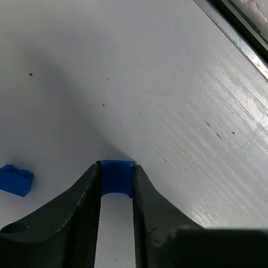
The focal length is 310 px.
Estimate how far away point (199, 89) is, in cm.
14.3
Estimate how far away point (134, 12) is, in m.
0.139
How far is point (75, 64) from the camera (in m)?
0.144
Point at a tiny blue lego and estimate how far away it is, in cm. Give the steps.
Location: (115, 179)
Opposite edges: (116, 192), (118, 160)
Size in the image = √((118 - 116)² + (192 - 160)²) = 32 px
True size ≈ 1.6 cm
Distance = focal length × true size / size in the image = 310 × 1.6 / 32 = 15.5 cm
